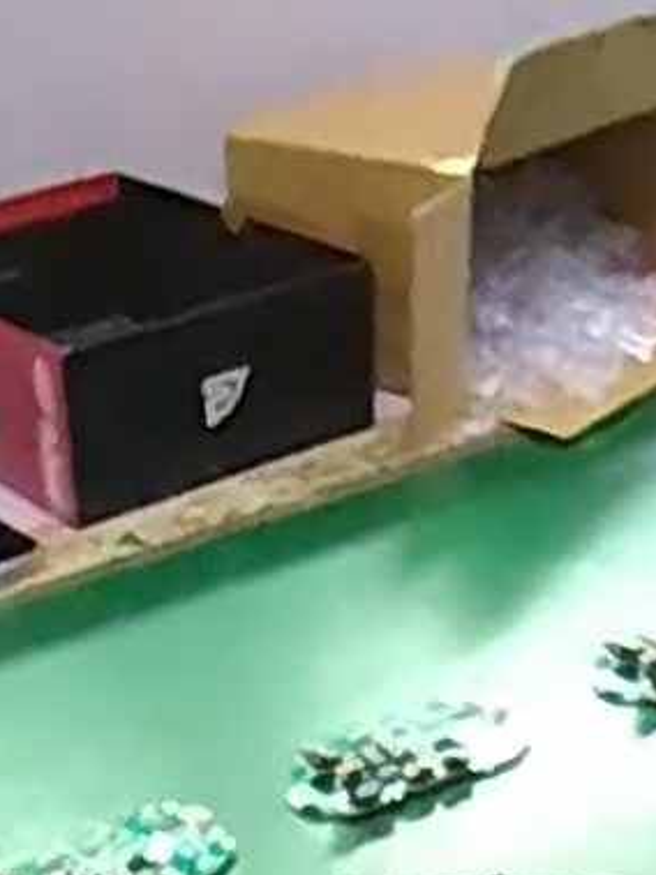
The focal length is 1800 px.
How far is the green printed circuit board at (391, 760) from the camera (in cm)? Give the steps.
Opposite edges: (286, 802), (519, 724)
Real span ≈ 9.3 cm
Span in the image = √((519 − 286)² + (802 − 724)²) = 246 px
Depth = focal length × real span / span in the image = 1800 × 9.3 / 246 = 68.0 cm
